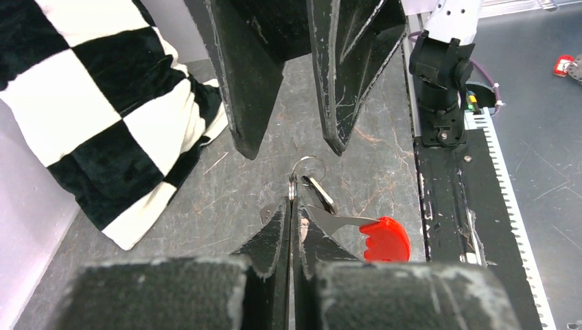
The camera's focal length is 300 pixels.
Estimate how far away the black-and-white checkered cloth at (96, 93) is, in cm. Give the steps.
Physical size ≈ 31.1 cm
Endpoints: (35, 153), (159, 33)
Apparent size = √((159 − 35)² + (153 − 33)²) = 173 px
Depth = focal length × physical size ÷ apparent size = 300 × 31.1 ÷ 173 = 53.9 cm
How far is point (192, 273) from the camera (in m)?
0.033
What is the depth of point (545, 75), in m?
0.537
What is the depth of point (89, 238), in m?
0.595
